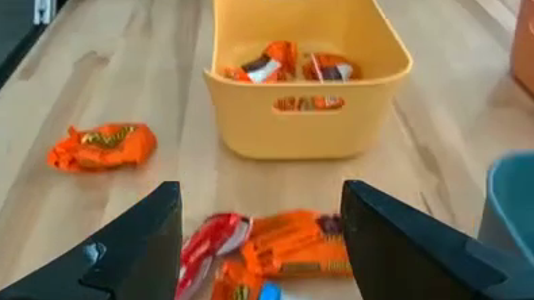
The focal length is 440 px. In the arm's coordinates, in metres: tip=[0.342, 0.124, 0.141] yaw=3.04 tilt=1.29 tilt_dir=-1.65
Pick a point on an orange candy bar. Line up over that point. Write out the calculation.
Orange candy bar: pixel (108, 146)
Where the gripper would land: below the picture
Offset right in the picture ≈ -0.112 m
Offset up in the picture ≈ 0.180 m
Picture right, in the arm's axes = (cos(yaw), sin(yaw)) = (cos(3.04), sin(3.04)) = (-0.995, 0.101)
Picture up, in the arm's axes = (-sin(yaw), cos(yaw)) = (-0.101, -0.995)
Move = offset right × picture right + offset up × picture up = -0.112 × (-0.995, 0.101) + 0.180 × (-0.101, -0.995) = (0.093, -0.190) m
Target = tip + move = (0.342, 0.124) + (0.093, -0.190) = (0.435, -0.066) m
Length of the move = √(0.093² + (-0.190)²) = 0.212 m
Lined up to begin with (within 0.02 m)? 0.212 ≥ 0.02, so no
